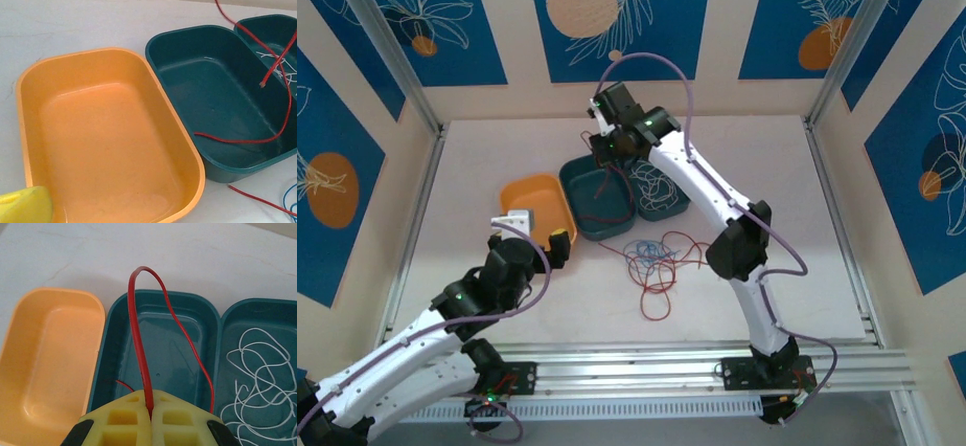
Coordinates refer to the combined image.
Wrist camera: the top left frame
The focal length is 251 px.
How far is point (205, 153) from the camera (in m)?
0.27
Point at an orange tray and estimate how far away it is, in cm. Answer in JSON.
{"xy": [96, 54], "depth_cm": 34.2}
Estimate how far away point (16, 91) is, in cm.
28.2
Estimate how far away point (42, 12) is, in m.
0.48
